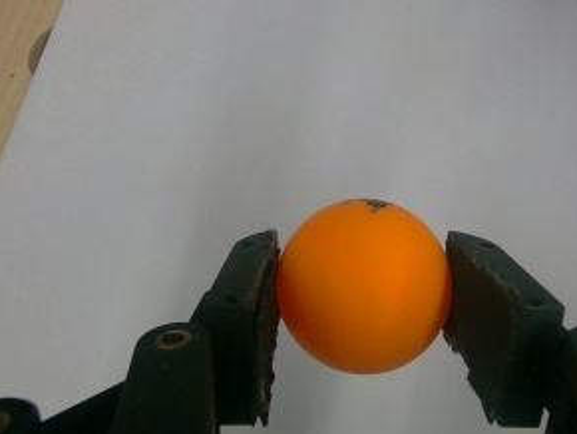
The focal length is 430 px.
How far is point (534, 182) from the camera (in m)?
0.23
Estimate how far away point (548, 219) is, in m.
0.22
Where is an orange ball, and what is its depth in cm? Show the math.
Position in the image: (363, 271)
Opposite edges: (302, 224), (424, 347)
Apparent size = sqrt((424 - 302)^2 + (347 - 224)^2) = 173 px
Real size ≈ 3.4 cm
Distance from the camera = focal length * real size / apparent size = 430 * 3.4 / 173 = 8.5 cm
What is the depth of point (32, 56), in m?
0.33
